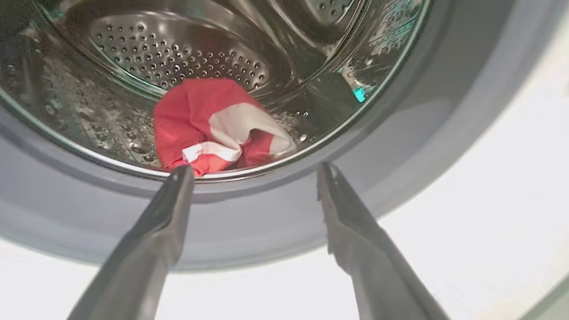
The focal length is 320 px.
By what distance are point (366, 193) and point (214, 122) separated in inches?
6.17

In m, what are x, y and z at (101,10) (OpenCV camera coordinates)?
(-0.261, -0.212, 0.417)

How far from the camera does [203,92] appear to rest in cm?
29.0

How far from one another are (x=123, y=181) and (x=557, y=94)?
279 mm

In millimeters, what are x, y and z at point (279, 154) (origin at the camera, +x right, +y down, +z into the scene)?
(-5, -5, 286)

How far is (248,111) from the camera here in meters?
0.280

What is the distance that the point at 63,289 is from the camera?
218mm

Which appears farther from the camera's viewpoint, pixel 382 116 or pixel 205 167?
pixel 205 167

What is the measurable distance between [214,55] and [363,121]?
0.335 metres

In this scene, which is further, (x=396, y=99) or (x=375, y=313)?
(x=396, y=99)

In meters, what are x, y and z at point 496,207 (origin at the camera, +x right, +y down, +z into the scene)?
(0.139, 0.031, 0.217)

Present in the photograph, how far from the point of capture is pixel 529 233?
0.712 feet

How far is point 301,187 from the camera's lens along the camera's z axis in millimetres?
233

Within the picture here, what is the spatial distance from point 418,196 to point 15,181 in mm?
246

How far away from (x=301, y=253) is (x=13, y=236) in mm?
182

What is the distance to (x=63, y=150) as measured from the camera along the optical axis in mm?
223

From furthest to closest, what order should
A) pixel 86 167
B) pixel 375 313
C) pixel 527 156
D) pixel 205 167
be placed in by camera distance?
pixel 205 167 → pixel 86 167 → pixel 527 156 → pixel 375 313

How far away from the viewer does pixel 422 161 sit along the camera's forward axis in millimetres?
182

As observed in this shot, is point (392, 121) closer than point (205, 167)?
Yes

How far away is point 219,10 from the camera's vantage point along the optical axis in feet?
1.487

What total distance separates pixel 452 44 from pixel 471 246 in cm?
14.5

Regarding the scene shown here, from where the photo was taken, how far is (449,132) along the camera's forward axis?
0.171 metres

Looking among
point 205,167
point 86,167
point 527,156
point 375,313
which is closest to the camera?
point 375,313
